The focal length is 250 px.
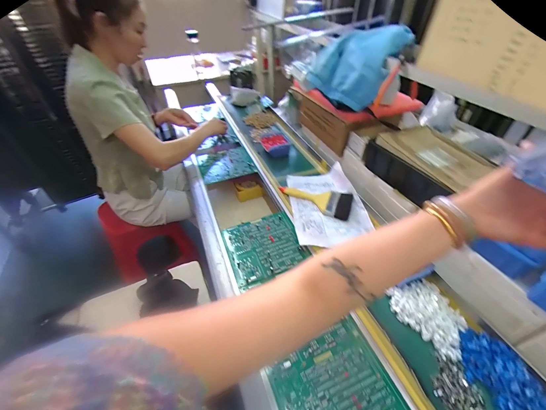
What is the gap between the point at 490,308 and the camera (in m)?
0.514

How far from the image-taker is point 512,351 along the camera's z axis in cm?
42.5

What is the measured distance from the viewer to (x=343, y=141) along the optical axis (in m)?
0.799

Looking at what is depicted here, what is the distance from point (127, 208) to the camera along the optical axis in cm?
102.6

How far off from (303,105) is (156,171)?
64.8 cm

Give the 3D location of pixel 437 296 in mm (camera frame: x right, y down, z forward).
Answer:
(331, 185, 507)

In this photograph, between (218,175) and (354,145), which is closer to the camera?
(354,145)

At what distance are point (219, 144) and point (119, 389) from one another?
985 millimetres

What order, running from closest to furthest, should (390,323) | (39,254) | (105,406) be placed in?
1. (105,406)
2. (390,323)
3. (39,254)

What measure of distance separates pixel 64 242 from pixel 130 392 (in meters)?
1.952

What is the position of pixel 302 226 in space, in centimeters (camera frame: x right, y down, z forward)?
(7.6, 5.6, 65.2)

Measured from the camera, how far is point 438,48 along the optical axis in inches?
18.94

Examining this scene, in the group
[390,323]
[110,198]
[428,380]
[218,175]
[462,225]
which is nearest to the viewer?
[462,225]

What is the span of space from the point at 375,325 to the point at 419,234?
0.259 m

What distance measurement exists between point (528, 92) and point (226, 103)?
1162mm

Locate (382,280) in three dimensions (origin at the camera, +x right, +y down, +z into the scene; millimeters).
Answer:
(128, 88, 296)

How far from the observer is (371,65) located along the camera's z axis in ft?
1.984

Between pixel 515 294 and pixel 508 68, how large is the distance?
0.399m

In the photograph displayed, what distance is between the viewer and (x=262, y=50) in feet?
4.539

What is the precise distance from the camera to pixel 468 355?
0.429 metres

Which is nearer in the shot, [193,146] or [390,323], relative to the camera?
[390,323]

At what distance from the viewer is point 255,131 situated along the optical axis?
1.022 meters

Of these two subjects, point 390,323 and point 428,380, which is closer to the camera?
point 428,380
